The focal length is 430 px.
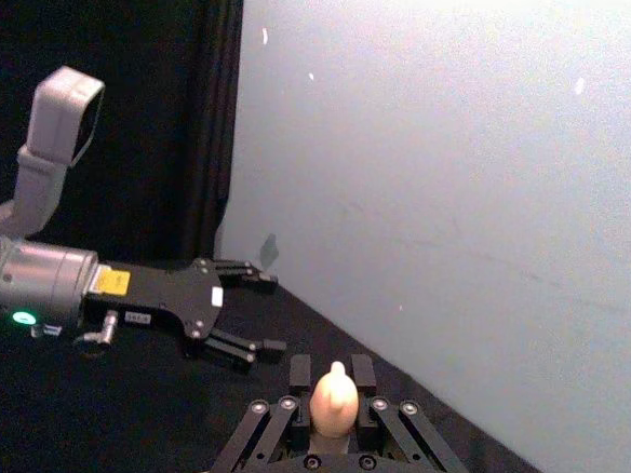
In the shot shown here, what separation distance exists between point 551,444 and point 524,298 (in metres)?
0.139

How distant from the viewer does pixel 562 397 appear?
399 millimetres

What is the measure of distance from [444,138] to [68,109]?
1.334 feet

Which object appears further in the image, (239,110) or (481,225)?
(239,110)

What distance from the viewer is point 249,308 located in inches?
25.96

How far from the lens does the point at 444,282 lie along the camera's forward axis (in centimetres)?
50.6

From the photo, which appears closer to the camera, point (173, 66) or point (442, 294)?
point (442, 294)

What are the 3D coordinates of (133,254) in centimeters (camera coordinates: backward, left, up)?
(-94.3, 40.6, -4.0)

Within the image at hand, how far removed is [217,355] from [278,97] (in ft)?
1.977

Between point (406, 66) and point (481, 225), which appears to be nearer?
point (481, 225)

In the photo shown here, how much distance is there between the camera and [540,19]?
415mm

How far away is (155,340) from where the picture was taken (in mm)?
512

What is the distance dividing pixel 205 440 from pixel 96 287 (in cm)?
16.7

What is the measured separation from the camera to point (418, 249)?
53.7cm

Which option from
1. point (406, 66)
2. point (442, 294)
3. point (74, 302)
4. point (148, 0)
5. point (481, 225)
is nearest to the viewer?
point (74, 302)

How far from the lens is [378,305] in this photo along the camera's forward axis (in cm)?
59.2

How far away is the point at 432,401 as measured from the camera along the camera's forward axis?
0.488 meters

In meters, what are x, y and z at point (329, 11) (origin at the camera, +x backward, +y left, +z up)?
(-0.677, -0.022, 0.362)

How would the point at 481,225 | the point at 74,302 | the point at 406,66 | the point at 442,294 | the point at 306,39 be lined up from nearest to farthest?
the point at 74,302, the point at 481,225, the point at 442,294, the point at 406,66, the point at 306,39

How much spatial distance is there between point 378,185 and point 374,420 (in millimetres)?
484

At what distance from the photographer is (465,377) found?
482 millimetres

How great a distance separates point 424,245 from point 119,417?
378 mm

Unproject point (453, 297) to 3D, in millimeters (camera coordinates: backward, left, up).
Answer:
(-496, -160, -71)
